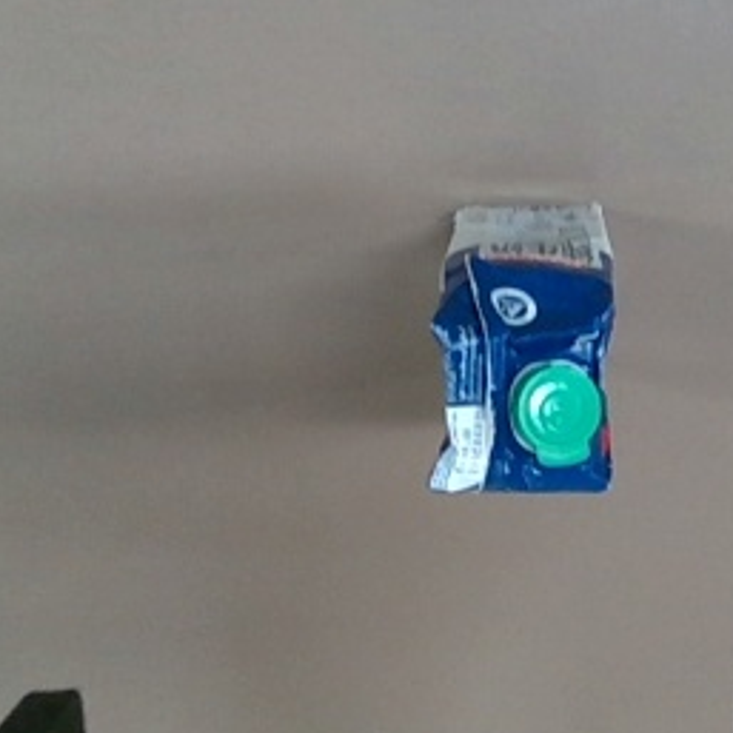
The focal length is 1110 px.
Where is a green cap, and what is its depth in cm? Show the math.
Location: (557, 409)
Endpoints: (557, 360), (557, 466)
Apparent size = 466 − 360 = 106 px
Physical size ≈ 3.7 cm
Distance from the camera = focal length × physical size / apparent size = 1110 × 3.7 / 106 = 38.7 cm
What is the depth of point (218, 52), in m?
0.56
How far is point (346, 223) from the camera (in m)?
0.58
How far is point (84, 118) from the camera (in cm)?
57.3
